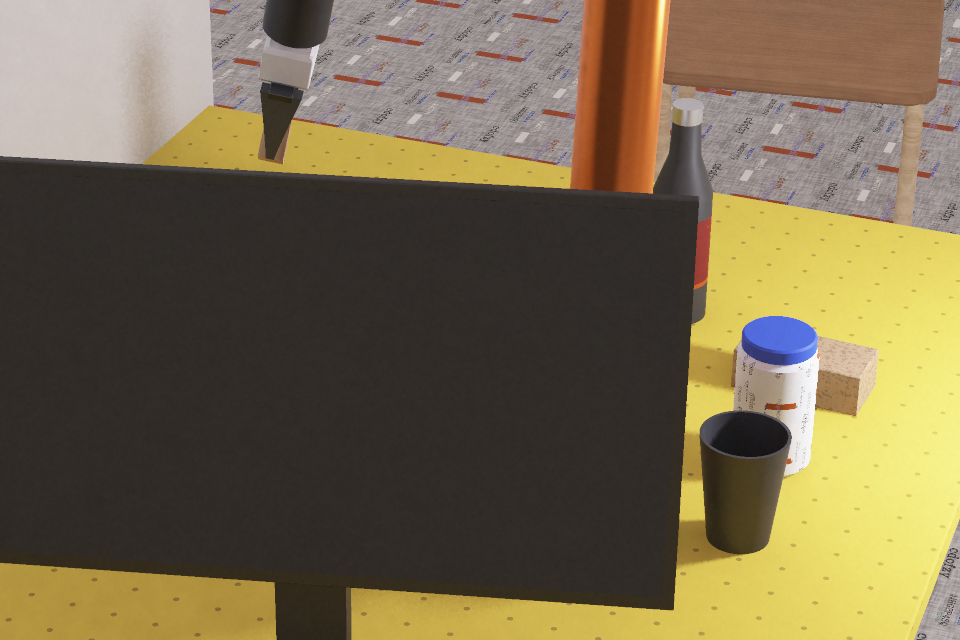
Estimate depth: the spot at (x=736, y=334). 2.54 metres
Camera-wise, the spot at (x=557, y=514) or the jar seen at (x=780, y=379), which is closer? the spot at (x=557, y=514)
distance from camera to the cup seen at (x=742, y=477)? 2.15 metres
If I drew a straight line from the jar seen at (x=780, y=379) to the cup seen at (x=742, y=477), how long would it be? 0.14 metres
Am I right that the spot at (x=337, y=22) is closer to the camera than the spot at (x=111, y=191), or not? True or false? false
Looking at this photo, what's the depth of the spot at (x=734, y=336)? 2.54 metres
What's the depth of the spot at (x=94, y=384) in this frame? 1.85 metres
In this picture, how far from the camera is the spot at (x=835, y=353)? 2.43 metres
